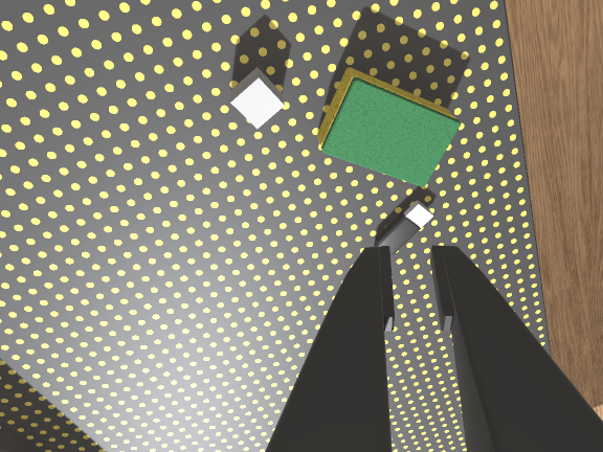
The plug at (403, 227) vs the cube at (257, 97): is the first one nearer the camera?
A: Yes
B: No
B

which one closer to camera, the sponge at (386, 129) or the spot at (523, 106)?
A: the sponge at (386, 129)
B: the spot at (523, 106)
A

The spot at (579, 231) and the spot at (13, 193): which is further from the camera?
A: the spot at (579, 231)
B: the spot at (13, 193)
A

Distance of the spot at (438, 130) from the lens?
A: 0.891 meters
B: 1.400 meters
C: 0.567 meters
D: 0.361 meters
D

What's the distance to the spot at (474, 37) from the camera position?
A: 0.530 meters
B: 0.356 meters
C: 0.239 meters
B

